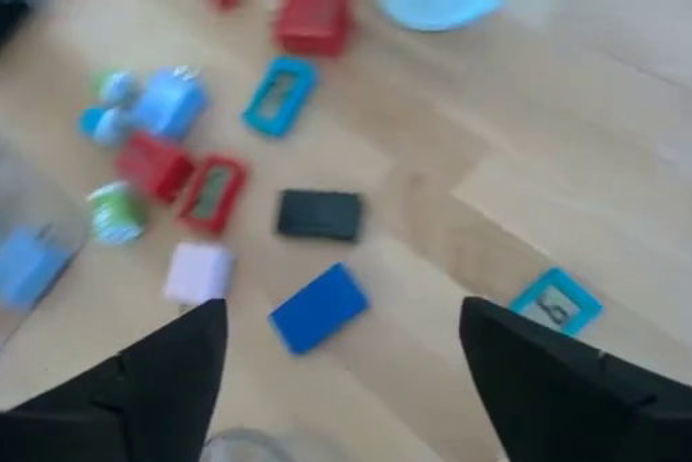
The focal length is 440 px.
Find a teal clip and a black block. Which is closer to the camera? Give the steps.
Teal clip: at (281, 94), depth ≈ 36.4 cm
Black block: at (319, 216), depth ≈ 32.2 cm
Comparison: 32.2 < 36.4
Answer: black block
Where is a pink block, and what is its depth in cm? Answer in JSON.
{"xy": [198, 273], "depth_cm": 32.8}
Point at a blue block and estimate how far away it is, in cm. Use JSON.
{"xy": [319, 307], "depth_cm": 30.4}
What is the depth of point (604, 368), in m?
0.068
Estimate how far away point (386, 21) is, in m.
0.367
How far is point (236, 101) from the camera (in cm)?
39.1
